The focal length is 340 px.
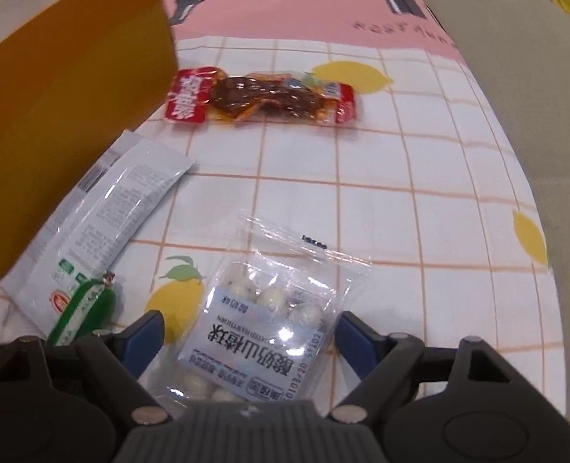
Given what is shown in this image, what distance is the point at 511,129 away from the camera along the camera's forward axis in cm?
25.8

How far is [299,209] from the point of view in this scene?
0.194 meters

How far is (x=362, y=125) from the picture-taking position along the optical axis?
22.8cm

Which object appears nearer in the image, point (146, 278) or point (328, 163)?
point (146, 278)

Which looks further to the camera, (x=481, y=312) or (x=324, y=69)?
(x=324, y=69)

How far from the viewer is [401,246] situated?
0.606ft

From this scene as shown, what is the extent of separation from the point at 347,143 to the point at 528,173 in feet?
0.578

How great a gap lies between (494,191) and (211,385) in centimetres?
21.4

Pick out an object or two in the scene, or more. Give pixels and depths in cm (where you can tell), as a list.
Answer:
- sausage (88,307): 14.1 cm
- red meat-snack packet (260,99): 21.8 cm
- grey sofa (551,112)
- lemon tablecloth (392,203): 19.7 cm

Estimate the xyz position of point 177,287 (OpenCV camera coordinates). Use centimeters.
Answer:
(-5.5, 2.9, 16.9)

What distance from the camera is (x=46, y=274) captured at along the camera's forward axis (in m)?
0.157

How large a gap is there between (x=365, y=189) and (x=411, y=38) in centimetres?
21.0

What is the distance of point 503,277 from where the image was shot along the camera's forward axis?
0.176 m

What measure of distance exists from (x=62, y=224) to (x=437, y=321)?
0.720 ft

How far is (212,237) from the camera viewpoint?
18.4cm

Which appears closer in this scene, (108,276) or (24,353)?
(24,353)

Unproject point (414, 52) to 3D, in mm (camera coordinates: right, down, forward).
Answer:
(128, -171, 279)

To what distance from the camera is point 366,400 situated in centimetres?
6.3
